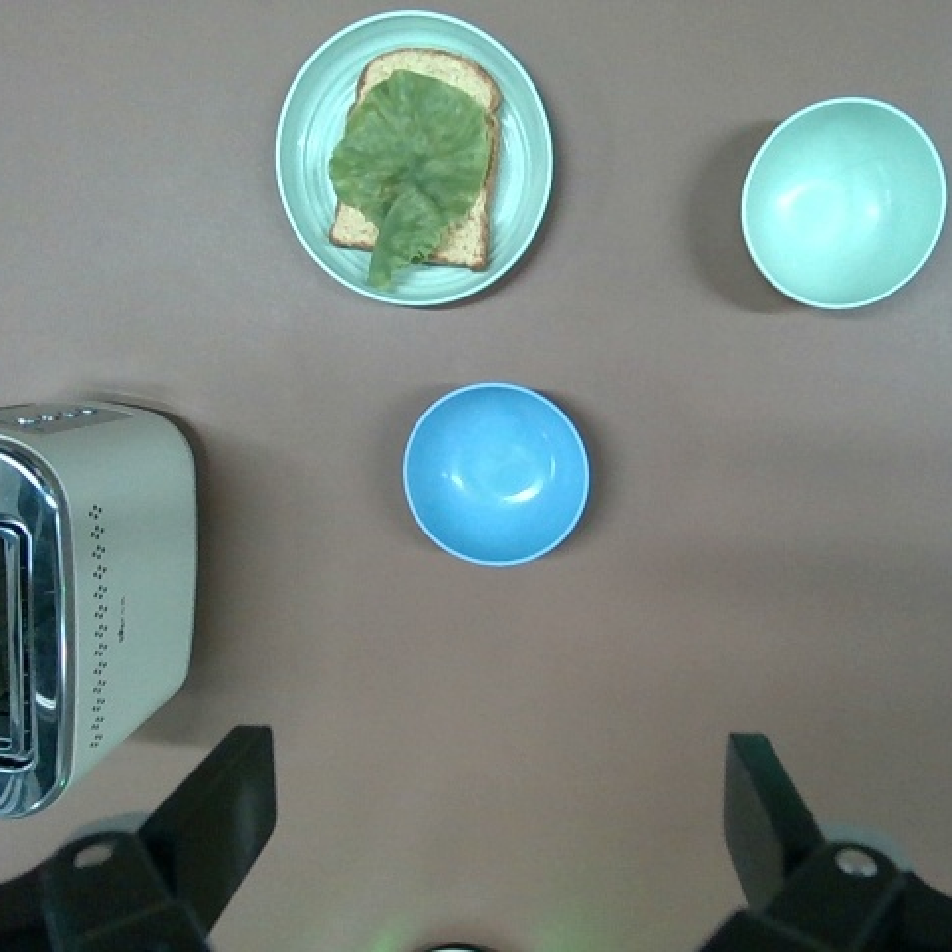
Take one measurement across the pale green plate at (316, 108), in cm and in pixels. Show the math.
True size ≈ 19.8 cm
Opposite edges: (276, 158), (552, 158)
Size in the image = 552 - 276 = 276 px
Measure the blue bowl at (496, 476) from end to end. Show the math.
True size ≈ 13.6 cm
Opposite edges: (403, 475), (588, 475)
Size in the image = 588 - 403 = 185 px
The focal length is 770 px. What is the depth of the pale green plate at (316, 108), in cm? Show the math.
Distance from the camera = focal length * true size / size in the image = 770 * 19.8 / 276 = 55.2 cm
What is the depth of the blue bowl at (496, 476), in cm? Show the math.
Distance from the camera = focal length * true size / size in the image = 770 * 13.6 / 185 = 56.6 cm
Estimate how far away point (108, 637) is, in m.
0.50
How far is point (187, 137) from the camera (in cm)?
56.9
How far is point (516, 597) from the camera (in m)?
0.63
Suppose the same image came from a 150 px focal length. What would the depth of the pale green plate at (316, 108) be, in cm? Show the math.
Distance from the camera = focal length * true size / size in the image = 150 * 19.8 / 276 = 10.8 cm
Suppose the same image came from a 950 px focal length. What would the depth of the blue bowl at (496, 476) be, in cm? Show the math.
Distance from the camera = focal length * true size / size in the image = 950 * 13.6 / 185 = 69.8 cm
